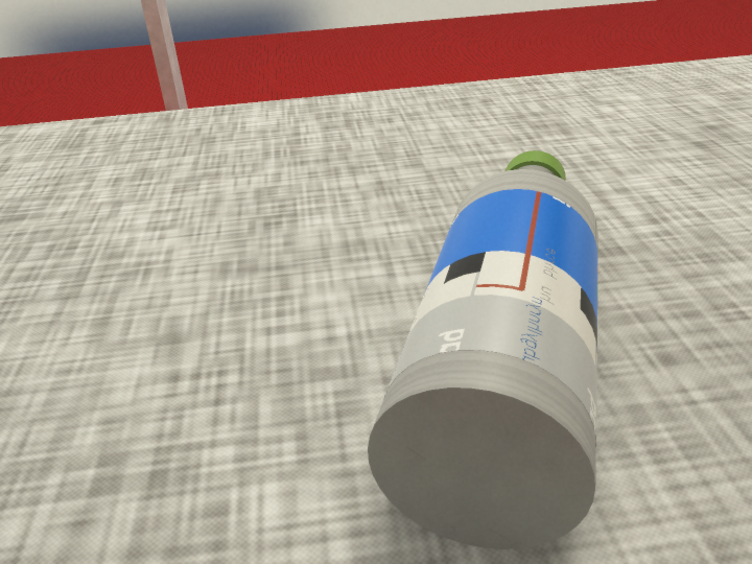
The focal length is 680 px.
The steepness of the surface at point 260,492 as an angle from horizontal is 0°.
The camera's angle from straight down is 57°.
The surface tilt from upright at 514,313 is 80°.
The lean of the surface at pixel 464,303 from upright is 70°.
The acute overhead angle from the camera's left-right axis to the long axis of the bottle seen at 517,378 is 74°.
